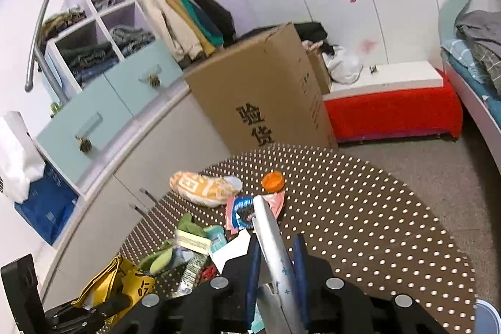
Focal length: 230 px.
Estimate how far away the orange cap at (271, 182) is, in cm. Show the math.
Actual size ≈ 3.1 cm
Edges: (263, 187), (283, 177)
Size in pixels = √((283 - 263)² + (187 - 177)²) = 22 px
Distance from the camera = focal length × actual size / size in pixels = 230 × 3.1 / 22 = 32.4 cm
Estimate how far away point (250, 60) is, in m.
0.716
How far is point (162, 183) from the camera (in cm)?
79.8
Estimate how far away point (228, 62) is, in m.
0.738
